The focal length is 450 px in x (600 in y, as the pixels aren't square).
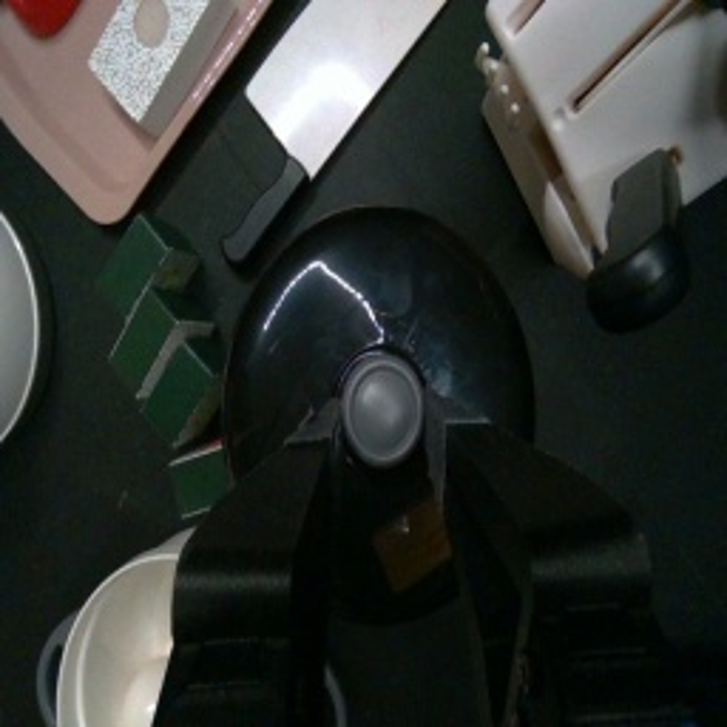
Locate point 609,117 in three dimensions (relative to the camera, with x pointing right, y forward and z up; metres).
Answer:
(0.071, 0.130, 0.054)

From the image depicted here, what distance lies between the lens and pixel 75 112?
0.801ft

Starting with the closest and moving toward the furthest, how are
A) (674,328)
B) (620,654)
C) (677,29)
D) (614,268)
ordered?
(620,654) < (614,268) < (677,29) < (674,328)

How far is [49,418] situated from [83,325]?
0.044m

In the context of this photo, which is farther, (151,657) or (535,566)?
(151,657)

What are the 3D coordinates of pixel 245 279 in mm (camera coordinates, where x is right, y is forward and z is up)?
(-63, 233, 32)

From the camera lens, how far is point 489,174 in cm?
22.1

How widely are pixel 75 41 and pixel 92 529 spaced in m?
0.202

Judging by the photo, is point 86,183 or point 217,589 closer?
point 217,589

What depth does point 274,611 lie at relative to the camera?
0.070m

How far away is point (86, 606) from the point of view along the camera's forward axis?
20.2 centimetres

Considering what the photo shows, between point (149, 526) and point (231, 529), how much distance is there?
18.9cm

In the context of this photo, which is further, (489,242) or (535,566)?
(489,242)

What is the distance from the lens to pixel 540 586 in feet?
0.233

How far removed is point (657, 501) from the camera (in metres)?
0.214

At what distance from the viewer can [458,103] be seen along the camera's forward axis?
0.223 m

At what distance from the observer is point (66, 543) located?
0.798 feet

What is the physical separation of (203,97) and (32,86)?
0.105 metres

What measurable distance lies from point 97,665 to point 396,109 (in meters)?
0.252

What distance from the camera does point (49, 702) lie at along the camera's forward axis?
22.1cm

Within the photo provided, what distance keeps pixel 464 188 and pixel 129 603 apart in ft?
0.732

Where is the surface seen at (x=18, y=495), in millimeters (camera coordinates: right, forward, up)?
(-194, 246, -56)

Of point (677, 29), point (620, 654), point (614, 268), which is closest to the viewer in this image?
point (620, 654)
